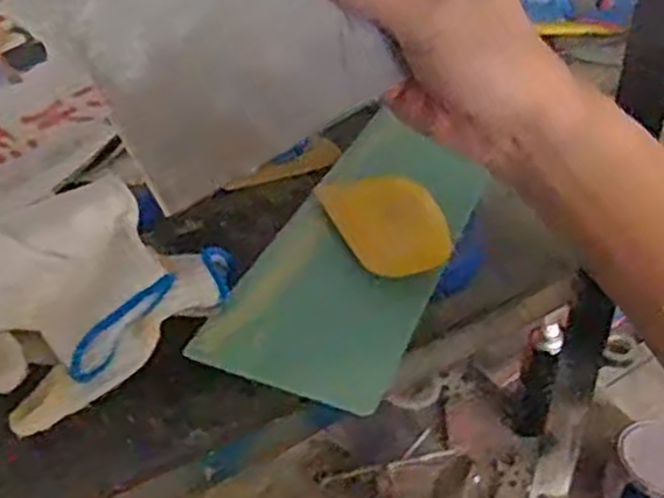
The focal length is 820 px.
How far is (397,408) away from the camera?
1.100 m

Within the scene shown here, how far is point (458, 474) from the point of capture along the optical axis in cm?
104.7

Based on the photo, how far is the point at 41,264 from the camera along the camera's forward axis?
16.35 inches

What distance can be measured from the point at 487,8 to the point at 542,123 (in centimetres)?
4.8

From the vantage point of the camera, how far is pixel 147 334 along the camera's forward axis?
1.415ft

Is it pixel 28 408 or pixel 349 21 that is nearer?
pixel 349 21

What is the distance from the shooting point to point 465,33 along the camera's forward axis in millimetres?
310

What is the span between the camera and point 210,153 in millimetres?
311

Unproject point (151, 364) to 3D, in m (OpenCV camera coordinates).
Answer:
(-0.093, 0.060, 0.427)

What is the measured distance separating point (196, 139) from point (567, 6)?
551mm

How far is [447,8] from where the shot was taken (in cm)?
31.0

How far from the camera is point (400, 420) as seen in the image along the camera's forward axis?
1.097 meters

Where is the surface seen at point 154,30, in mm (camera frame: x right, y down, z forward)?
(-63, -77, 300)

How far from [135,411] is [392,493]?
667 mm

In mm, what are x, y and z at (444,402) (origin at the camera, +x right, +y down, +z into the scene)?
(158, 216, 1139)

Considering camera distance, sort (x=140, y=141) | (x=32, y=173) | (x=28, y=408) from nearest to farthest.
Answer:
(x=140, y=141) < (x=28, y=408) < (x=32, y=173)

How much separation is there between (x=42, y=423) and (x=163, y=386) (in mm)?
60

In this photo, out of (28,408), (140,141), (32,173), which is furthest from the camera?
(32,173)

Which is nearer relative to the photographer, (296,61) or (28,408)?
(296,61)

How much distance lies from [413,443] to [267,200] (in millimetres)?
613

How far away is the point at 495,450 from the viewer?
1.076 m

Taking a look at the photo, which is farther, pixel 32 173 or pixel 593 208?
pixel 32 173

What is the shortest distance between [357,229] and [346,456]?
621 mm
